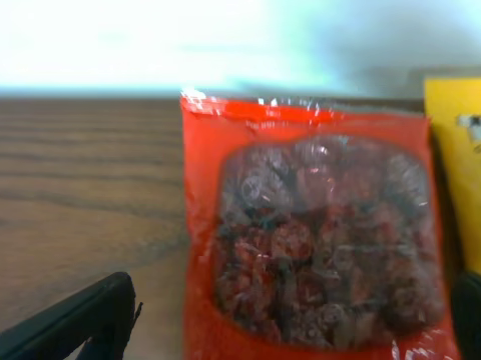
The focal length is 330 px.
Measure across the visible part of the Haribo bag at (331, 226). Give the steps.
Actual size ≈ 9.0 cm
Opposite edges: (187, 226), (438, 226)
Size in pixels = 438 - 187 = 251 px
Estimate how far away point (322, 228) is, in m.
0.112
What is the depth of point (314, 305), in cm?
10.1
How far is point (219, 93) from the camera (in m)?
0.171
